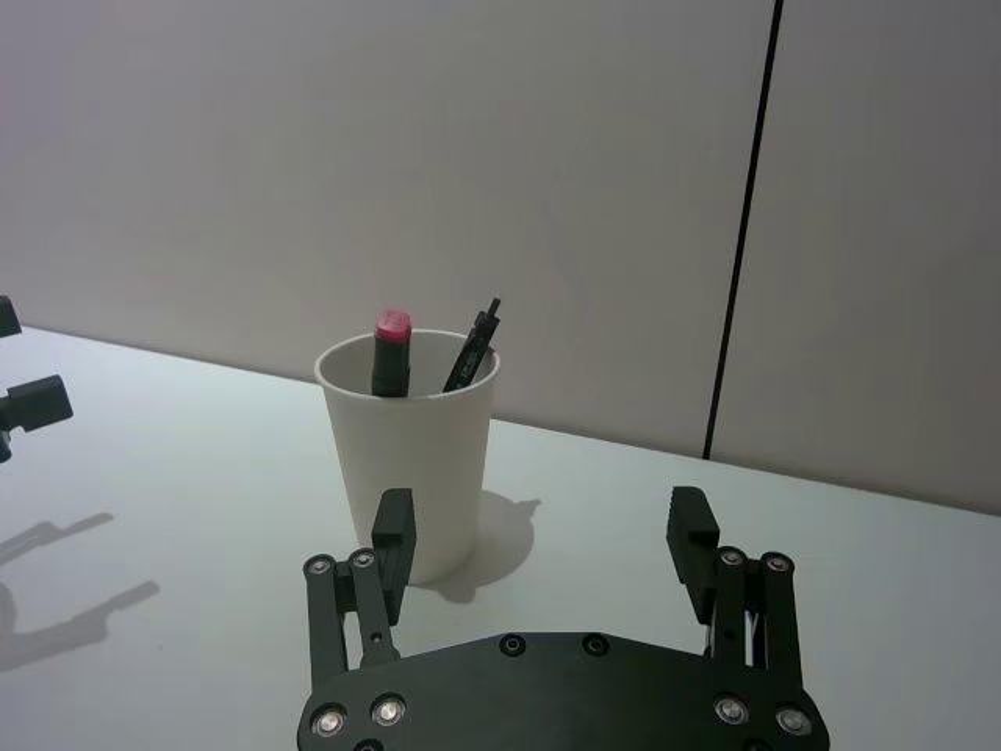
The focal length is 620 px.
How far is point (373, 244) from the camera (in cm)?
47.2
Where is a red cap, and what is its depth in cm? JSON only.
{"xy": [394, 321], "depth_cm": 24.2}
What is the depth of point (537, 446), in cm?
45.1
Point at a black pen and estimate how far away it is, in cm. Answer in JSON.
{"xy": [477, 343], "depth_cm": 31.1}
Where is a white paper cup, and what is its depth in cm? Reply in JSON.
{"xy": [423, 441], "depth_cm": 27.2}
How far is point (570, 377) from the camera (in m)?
0.457
